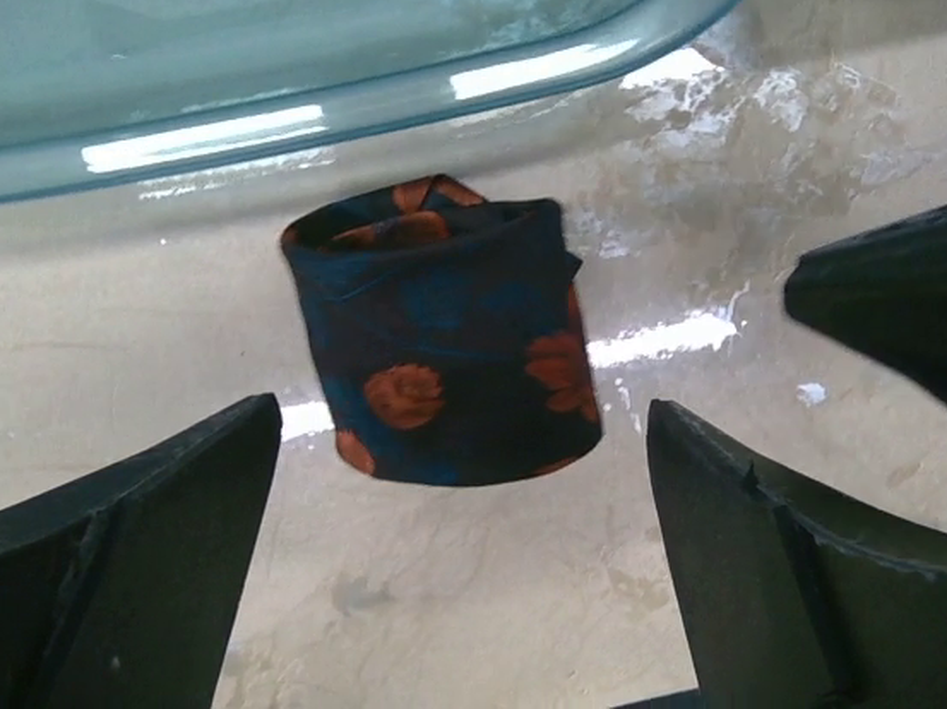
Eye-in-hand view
### Is the fabric at <439, 298> more than 0.04 m wide, edge to edge?
(A) Yes
(B) No
(A) Yes

### Which has more distance from the camera: the fabric at <439, 298> or the translucent teal lid at <137, 31>?
(A) the translucent teal lid
(B) the fabric
(A) the translucent teal lid

